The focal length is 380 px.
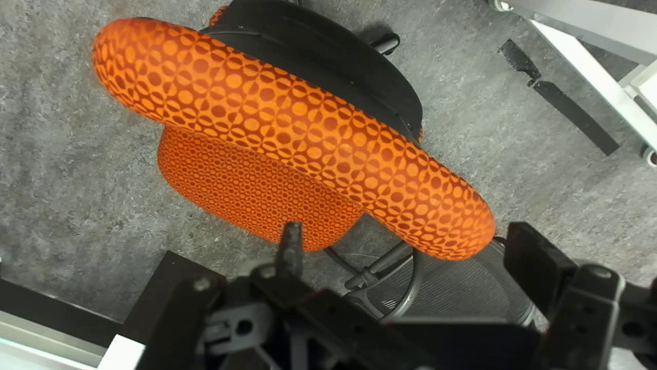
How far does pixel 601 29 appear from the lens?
0.612 m

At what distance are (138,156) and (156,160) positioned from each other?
0.066 meters

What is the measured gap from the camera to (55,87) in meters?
1.309

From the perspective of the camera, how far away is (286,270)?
0.118 meters

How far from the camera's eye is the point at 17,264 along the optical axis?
1.765 m

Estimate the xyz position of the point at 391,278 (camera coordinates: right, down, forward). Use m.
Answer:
(0.191, 0.290, 1.171)

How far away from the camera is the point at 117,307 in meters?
1.877

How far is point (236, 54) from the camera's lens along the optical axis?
328 mm

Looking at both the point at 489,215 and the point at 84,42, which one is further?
the point at 84,42

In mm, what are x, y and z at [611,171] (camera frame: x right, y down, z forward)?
(1009, -51, 1350)

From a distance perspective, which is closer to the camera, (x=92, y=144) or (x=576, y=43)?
(x=576, y=43)

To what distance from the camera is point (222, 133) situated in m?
0.346

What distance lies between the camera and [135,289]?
1796 millimetres

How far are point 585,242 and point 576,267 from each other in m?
1.694

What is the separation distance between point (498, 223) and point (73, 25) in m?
1.645

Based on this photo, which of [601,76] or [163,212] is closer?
[601,76]

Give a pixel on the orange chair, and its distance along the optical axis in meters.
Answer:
(298, 123), 0.330 meters

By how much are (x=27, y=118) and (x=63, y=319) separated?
1017 millimetres
